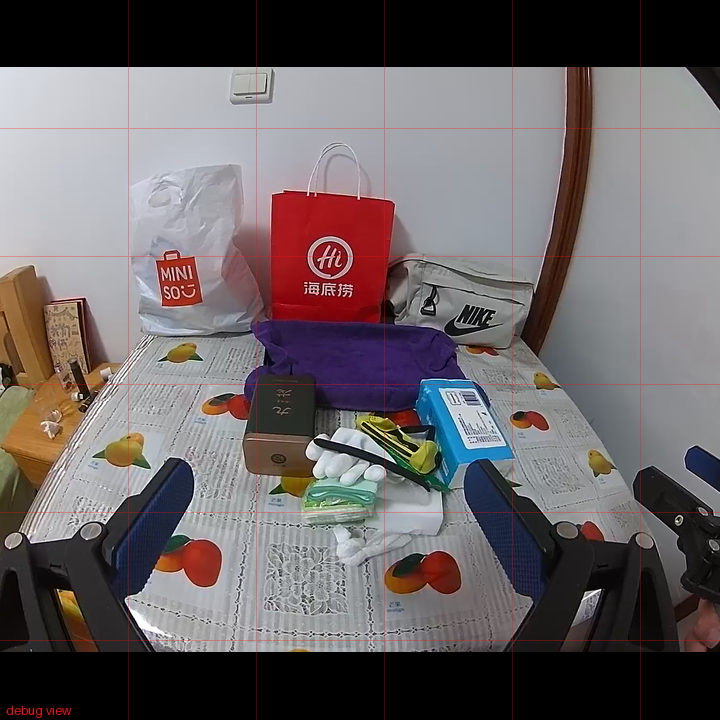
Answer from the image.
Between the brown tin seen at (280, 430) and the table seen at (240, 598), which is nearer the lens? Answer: Between the table seen at (240, 598) and the brown tin seen at (280, 430), the lens is nearest to the table.
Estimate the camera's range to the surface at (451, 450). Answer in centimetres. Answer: From the viewpoint of this photo, the surface at (451, 450) is 37 centimetres away.
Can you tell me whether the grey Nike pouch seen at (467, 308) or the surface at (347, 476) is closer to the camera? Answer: Between the grey Nike pouch seen at (467, 308) and the surface at (347, 476), the lens is nearest to the surface at (347, 476).
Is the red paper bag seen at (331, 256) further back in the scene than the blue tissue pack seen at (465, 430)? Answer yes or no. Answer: Yes.
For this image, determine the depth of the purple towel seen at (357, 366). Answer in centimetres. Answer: The purple towel seen at (357, 366) appears at a camera distance of 57 centimetres.
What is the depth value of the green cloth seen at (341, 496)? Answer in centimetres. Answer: Judging by eye, the green cloth seen at (341, 496) is 28 centimetres from the camera.
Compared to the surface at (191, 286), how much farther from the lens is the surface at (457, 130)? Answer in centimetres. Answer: The surface at (457, 130) sits deeper in the scene than the surface at (191, 286), by 9 centimetres.
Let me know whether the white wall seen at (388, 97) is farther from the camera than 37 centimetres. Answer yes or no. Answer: Yes.
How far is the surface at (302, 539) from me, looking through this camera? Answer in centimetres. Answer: The camera's distance to the surface at (302, 539) comes out to 30 centimetres.
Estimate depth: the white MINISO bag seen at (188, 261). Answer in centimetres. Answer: The white MINISO bag seen at (188, 261) is at a depth of 47 centimetres.
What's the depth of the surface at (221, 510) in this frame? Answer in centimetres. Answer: Judging by eye, the surface at (221, 510) is 30 centimetres from the camera.
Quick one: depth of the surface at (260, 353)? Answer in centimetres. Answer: The camera depth at the surface at (260, 353) is 57 centimetres.
